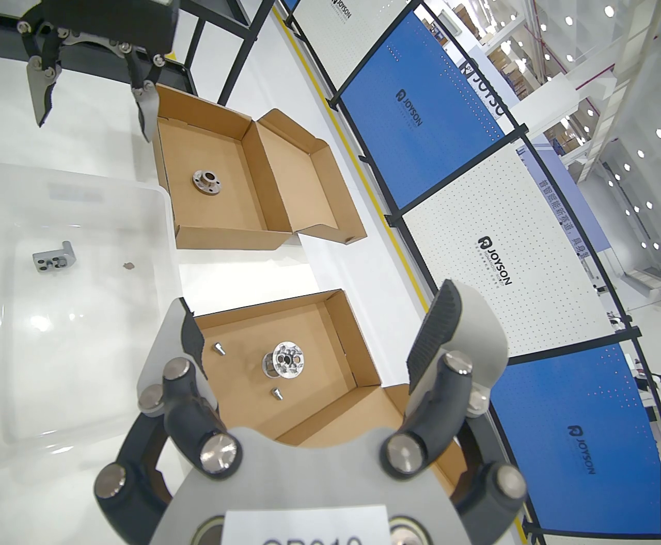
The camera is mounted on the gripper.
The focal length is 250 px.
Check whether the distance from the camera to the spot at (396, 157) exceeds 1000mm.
Yes
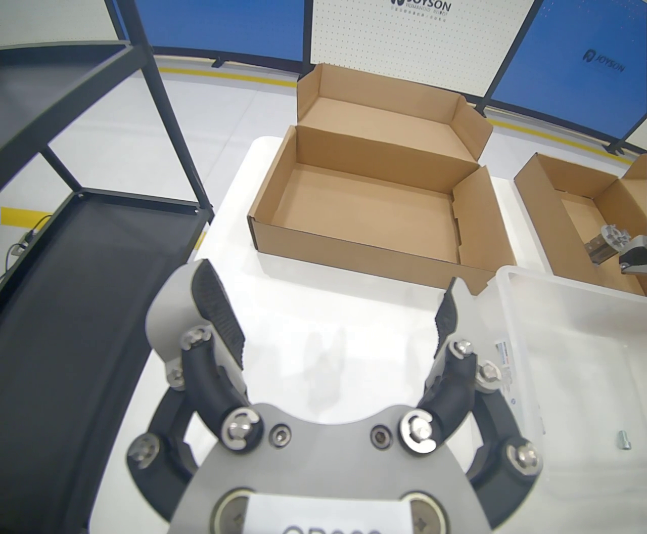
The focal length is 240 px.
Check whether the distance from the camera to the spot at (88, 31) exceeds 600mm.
Yes
